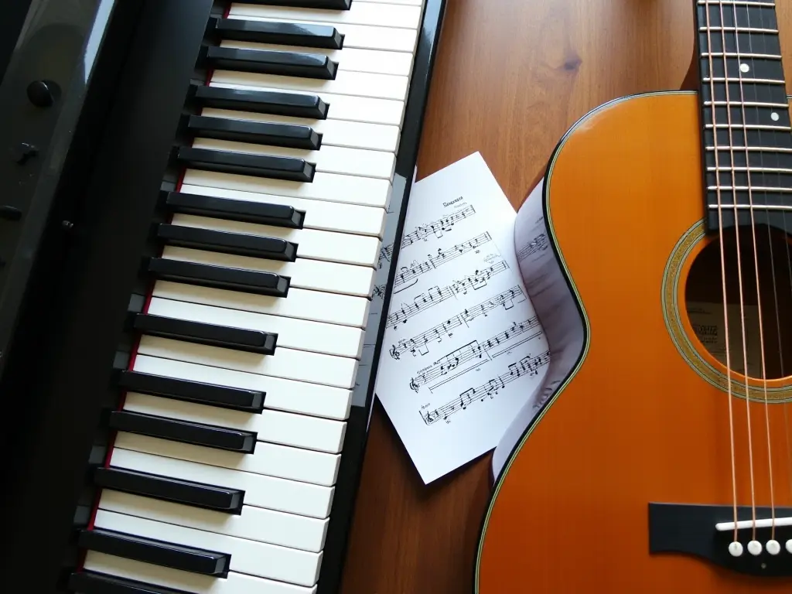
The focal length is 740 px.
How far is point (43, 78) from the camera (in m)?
0.434
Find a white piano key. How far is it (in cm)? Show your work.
Location: (224, 522)
Opposite edges: (99, 500), (324, 536)
Apparent span = √((324 - 99)² + (536 - 500)²) = 228 px
Real span ≈ 13.4 cm
Distance = focal length · real span / apparent span = 740 · 13.4 / 228 = 43.5 cm
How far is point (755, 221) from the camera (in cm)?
50.2
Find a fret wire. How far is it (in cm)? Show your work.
Location: (740, 55)
Opposite edges: (701, 53), (783, 57)
Apparent span = √((783 - 701)² + (57 - 53)²) = 82 px
Real span ≈ 5.8 cm
Distance = focal length · real span / apparent span = 740 · 5.8 / 82 = 52.3 cm
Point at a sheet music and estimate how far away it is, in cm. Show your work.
Location: (459, 322)
Opposite edges: (449, 471), (465, 158)
Apparent span = √((465 - 449)² + (471 - 158)²) = 313 px
Real span ≈ 24.9 cm
Distance = focal length · real span / apparent span = 740 · 24.9 / 313 = 58.9 cm
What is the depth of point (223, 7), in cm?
49.9
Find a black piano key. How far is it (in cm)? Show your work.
Location: (155, 552)
Opposite edges: (79, 536), (227, 566)
Apparent span = √((227 - 79)² + (566 - 536)²) = 151 px
Real span ≈ 8.7 cm
Distance = focal length · real span / apparent span = 740 · 8.7 / 151 = 42.6 cm
